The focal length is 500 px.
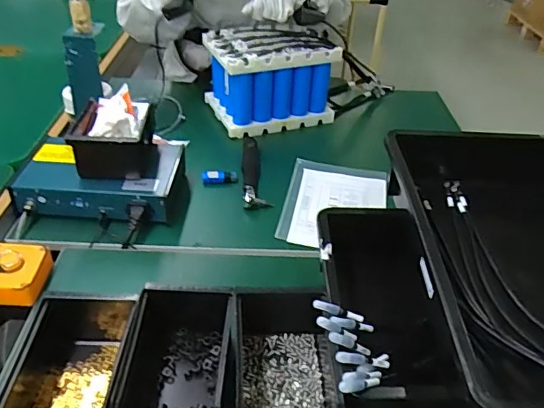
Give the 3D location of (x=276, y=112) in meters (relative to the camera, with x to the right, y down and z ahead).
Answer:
(0.009, -0.185, 0.997)

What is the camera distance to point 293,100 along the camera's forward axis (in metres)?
0.994

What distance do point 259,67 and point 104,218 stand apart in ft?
1.312

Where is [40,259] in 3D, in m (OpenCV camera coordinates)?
(-0.300, 0.072, 0.641)

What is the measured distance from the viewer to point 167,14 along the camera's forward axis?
0.998 meters

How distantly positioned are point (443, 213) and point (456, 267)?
0.346ft

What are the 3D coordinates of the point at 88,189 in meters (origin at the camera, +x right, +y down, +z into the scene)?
(-0.274, -0.022, 0.738)

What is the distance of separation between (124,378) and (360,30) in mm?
1792

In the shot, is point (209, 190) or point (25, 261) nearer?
point (25, 261)

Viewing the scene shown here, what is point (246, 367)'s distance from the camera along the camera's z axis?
561 mm

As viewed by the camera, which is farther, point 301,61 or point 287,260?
point 301,61

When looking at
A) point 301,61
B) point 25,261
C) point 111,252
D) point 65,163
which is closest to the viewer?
point 25,261

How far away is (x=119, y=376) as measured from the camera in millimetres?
474

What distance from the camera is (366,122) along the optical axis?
114.1 centimetres

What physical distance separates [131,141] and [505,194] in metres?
0.562

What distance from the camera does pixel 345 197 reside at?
834 mm

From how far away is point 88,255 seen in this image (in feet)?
2.300

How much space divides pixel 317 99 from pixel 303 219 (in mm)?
336

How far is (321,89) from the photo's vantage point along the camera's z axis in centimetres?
100.3

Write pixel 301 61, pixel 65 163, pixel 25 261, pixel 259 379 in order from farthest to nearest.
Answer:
pixel 301 61, pixel 65 163, pixel 25 261, pixel 259 379

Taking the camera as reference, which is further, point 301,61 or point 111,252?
point 301,61

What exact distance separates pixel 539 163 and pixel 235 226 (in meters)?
0.459

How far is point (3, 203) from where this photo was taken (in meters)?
0.718
